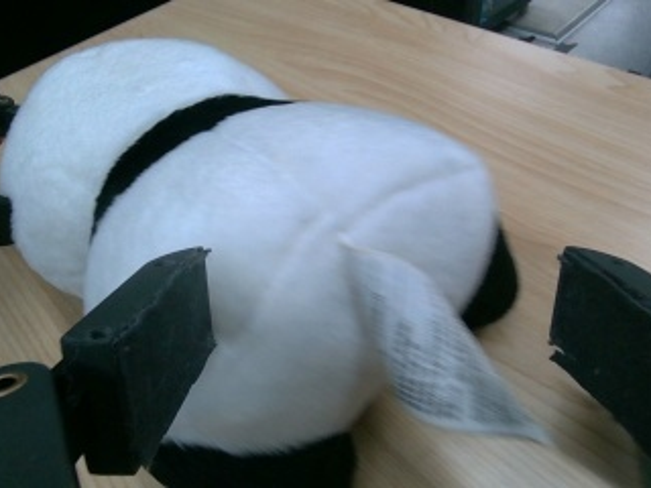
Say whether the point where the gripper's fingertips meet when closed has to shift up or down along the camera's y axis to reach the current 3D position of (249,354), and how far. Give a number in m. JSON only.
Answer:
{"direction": "down", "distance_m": 0.024}

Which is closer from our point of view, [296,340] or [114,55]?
[296,340]

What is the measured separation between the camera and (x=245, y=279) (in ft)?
0.40

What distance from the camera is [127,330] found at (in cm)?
6.3

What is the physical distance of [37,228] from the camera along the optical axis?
0.18m

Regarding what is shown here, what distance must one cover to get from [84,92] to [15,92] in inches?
12.77

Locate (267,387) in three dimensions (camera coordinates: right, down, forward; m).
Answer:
(-0.016, 0.041, 0.126)

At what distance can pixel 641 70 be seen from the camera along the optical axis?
1325mm

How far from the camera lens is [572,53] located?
1.43 metres

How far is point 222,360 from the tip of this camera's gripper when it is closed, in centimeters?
5.1

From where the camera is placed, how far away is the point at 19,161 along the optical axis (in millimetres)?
178

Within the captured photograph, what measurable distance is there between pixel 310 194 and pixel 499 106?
0.794 feet

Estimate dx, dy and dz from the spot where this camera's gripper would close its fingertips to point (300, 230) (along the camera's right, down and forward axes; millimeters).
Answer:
(-21, -10, 12)

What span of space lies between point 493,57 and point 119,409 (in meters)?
0.38

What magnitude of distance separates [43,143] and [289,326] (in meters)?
0.12

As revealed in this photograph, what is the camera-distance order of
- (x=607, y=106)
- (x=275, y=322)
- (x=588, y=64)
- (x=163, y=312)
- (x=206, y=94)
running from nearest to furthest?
(x=163, y=312), (x=275, y=322), (x=206, y=94), (x=607, y=106), (x=588, y=64)

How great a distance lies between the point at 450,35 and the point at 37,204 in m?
0.35

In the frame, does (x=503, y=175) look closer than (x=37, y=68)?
Yes

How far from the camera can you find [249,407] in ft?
0.42

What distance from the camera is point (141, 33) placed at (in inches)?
18.41

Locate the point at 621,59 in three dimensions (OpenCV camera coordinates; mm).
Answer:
(952, -593, 1370)

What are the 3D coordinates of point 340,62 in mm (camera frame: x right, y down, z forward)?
(14, -157, 380)

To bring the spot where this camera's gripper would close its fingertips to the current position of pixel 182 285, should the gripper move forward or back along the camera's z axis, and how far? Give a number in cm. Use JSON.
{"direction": "back", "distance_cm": 3.1}

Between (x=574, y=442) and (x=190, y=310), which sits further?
(x=574, y=442)

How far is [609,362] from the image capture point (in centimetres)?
7.7

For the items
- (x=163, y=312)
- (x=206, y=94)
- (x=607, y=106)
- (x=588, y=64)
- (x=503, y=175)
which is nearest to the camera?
(x=163, y=312)

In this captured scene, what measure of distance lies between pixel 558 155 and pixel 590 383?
9.11 inches
